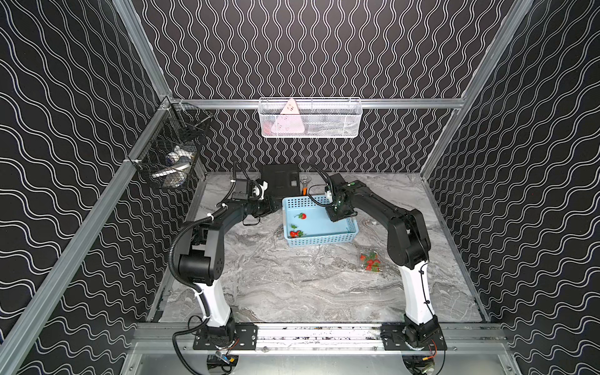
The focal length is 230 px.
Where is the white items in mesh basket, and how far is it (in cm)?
(178, 162), 87.3 cm
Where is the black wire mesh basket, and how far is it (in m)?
(167, 158), 0.849 m
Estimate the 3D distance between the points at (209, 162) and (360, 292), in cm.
95.3
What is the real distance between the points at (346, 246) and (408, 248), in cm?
40.6
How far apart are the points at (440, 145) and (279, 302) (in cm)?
99.0
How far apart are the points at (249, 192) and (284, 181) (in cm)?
32.2
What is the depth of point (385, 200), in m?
0.662
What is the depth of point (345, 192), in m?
0.739
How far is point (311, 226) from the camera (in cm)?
101.5
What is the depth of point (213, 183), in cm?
118.6
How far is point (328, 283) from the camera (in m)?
0.872
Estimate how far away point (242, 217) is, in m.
0.725
